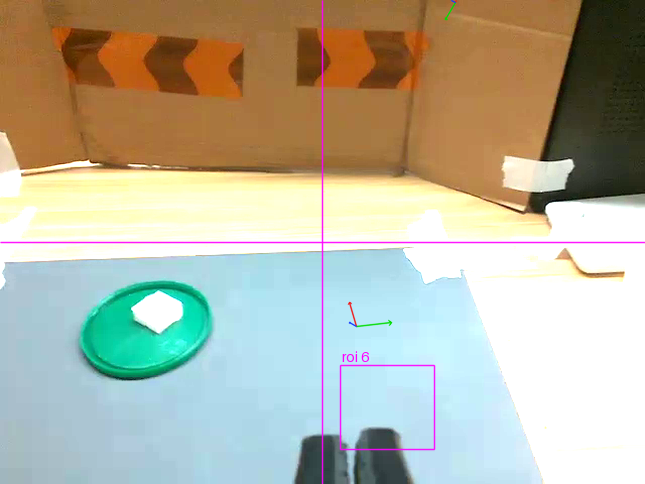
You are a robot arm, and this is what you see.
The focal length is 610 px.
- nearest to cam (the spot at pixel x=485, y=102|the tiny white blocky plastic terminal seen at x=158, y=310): the tiny white blocky plastic terminal seen at x=158, y=310
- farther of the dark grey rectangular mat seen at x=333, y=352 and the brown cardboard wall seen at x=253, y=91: the brown cardboard wall
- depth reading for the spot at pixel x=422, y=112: 55.8 cm
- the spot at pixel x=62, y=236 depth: 52.3 cm
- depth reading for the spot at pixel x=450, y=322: 44.7 cm
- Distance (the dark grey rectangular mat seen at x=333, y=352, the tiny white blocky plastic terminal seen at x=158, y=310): 12.7 cm
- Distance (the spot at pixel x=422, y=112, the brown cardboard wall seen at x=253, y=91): 15.5 cm
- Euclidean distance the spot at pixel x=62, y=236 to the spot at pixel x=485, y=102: 37.3 cm
